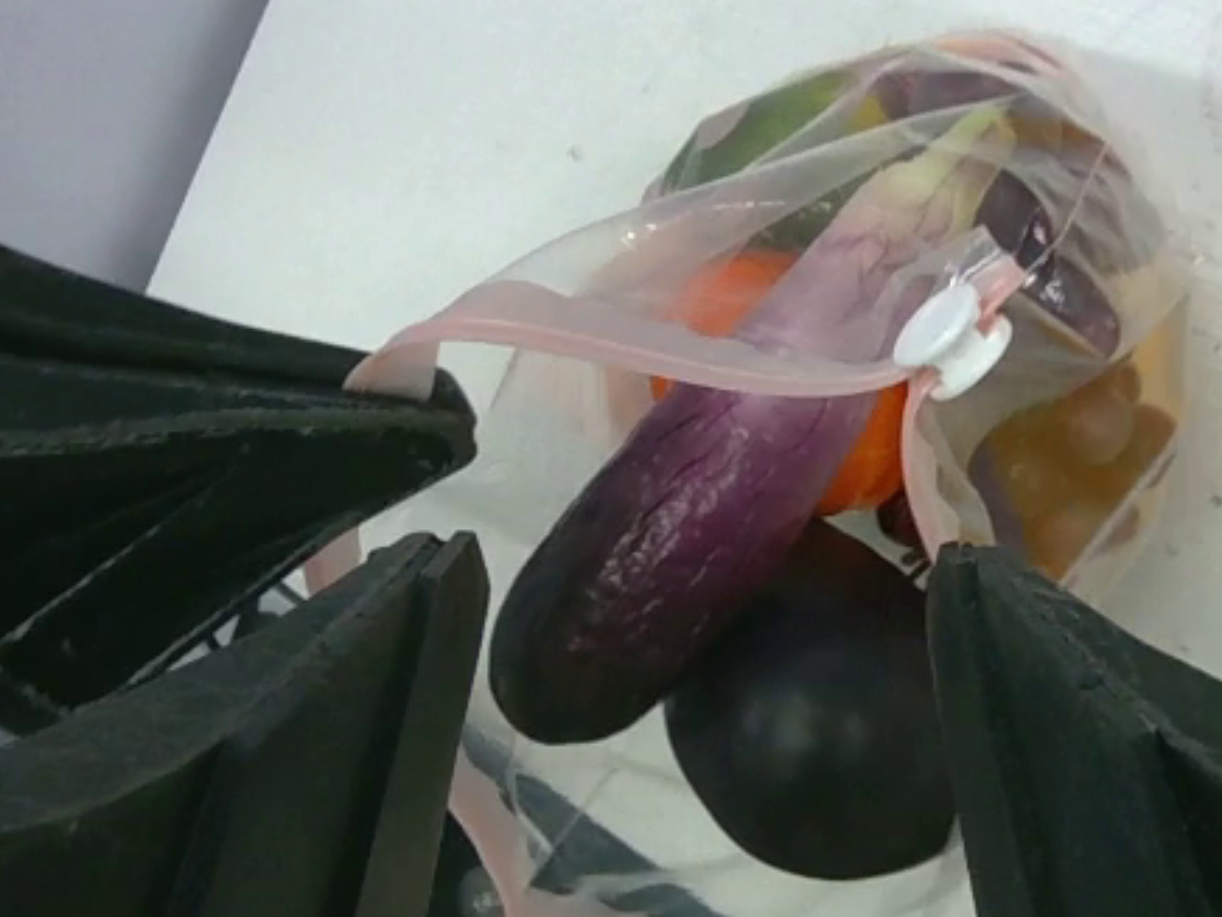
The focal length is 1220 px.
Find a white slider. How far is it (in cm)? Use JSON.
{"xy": [943, 340], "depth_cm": 19.9}
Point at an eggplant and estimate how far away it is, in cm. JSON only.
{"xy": [802, 710], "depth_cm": 23.8}
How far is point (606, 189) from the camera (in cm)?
53.1
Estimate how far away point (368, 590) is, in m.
0.118
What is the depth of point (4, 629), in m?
0.185
